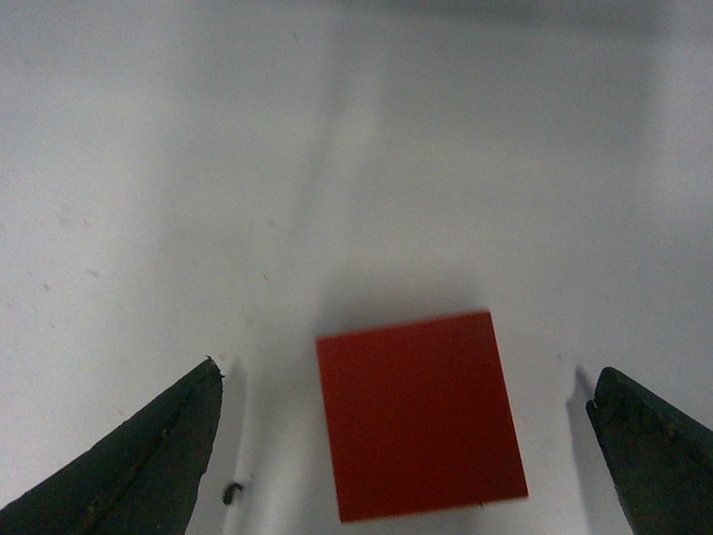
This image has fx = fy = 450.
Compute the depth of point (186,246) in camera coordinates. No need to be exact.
About 13 centimetres
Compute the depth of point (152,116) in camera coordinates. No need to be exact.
About 14 centimetres
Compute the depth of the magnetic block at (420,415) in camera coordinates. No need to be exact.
About 9 centimetres
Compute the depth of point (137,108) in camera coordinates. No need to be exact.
About 14 centimetres
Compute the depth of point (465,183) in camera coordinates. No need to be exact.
About 13 centimetres
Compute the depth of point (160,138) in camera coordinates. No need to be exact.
About 14 centimetres
